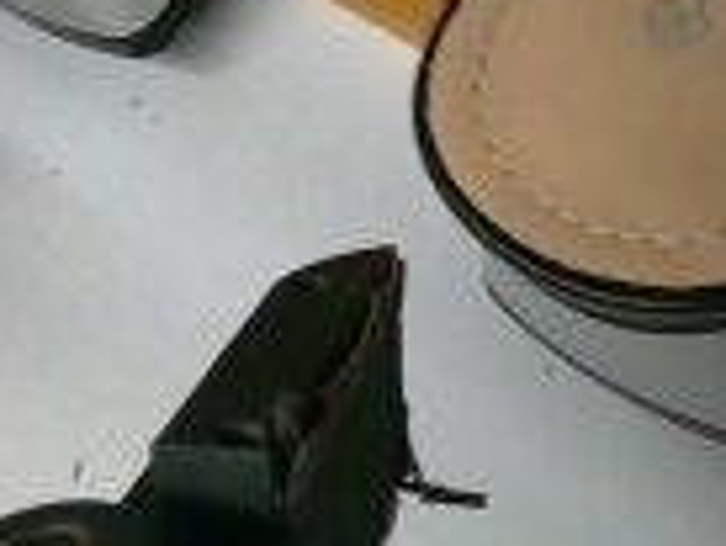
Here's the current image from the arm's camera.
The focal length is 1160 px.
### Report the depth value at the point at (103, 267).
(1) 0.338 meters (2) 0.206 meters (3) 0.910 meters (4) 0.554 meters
(2)

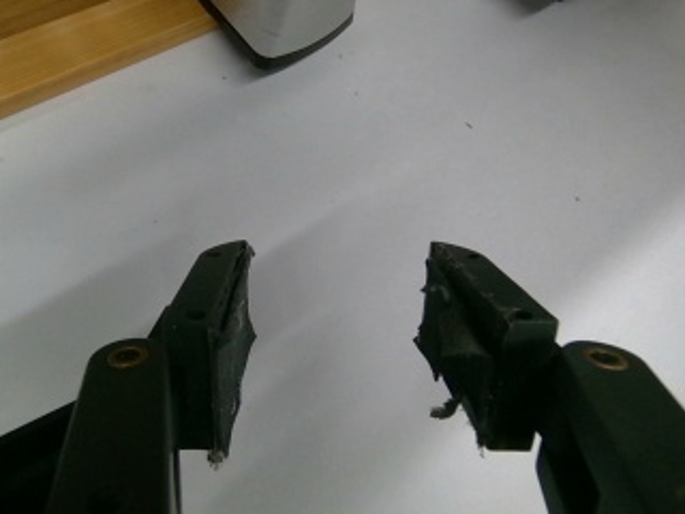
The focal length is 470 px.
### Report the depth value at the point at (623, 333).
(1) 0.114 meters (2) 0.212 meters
(2)

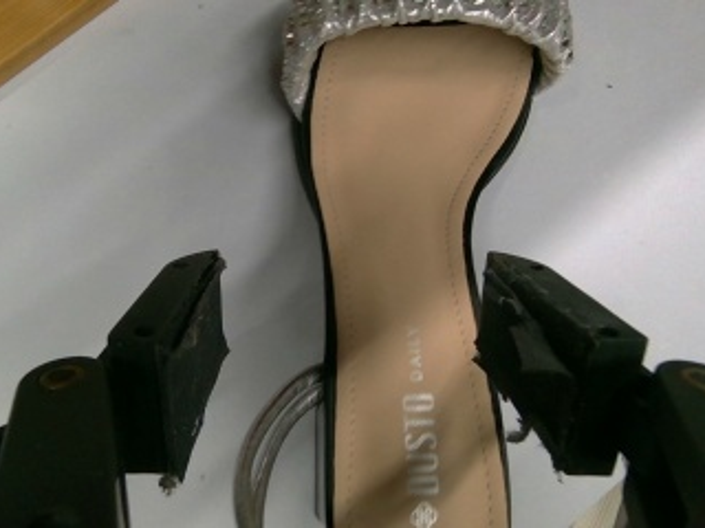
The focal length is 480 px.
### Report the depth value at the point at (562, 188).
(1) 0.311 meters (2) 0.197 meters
(2)

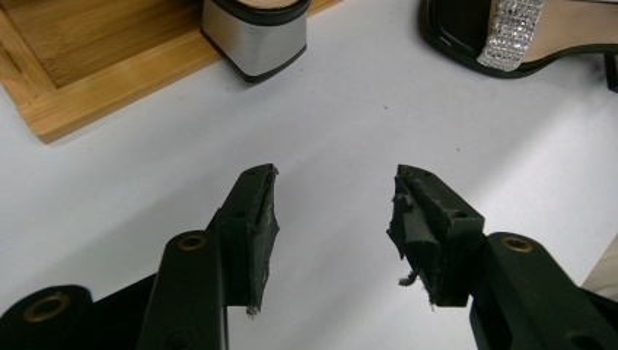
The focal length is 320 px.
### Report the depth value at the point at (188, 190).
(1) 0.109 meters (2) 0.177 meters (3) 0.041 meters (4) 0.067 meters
(2)

